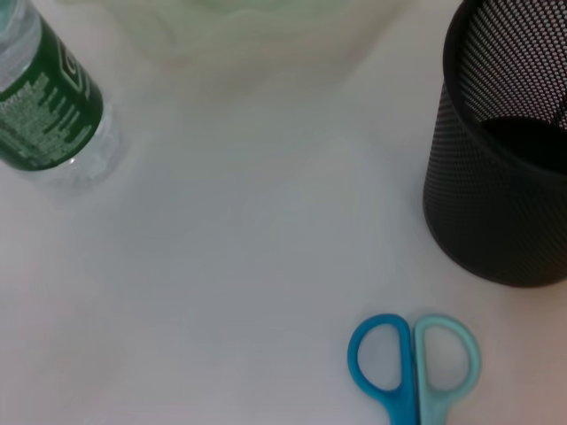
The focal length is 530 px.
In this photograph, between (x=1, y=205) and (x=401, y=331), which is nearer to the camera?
(x=401, y=331)

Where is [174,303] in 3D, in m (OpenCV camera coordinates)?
(-0.054, 0.042, 0.253)

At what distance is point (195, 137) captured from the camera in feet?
0.946

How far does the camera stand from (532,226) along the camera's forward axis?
0.171 m

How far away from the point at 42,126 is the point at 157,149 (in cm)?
6.4

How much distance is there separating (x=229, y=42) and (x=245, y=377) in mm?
186

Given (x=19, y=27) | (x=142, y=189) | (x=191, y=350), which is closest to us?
(x=19, y=27)

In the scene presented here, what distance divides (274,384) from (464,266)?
97 mm

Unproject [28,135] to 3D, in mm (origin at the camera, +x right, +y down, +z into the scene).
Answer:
(-113, -34, 236)

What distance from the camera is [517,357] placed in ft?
0.726

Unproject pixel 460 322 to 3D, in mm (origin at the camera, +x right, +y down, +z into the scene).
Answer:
(72, 46, 229)

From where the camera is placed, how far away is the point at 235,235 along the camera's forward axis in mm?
262

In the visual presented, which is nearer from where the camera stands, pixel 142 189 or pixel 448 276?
pixel 448 276

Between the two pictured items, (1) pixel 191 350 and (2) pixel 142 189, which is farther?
(2) pixel 142 189

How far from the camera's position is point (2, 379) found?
0.827 ft

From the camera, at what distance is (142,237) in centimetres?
27.0

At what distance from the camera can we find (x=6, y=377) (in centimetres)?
25.2

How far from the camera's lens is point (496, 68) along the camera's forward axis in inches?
8.57

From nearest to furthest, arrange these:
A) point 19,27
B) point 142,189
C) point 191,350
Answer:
point 19,27
point 191,350
point 142,189

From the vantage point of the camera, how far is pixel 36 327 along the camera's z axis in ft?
0.852

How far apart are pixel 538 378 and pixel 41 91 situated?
234 millimetres

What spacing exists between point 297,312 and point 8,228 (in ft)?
0.527
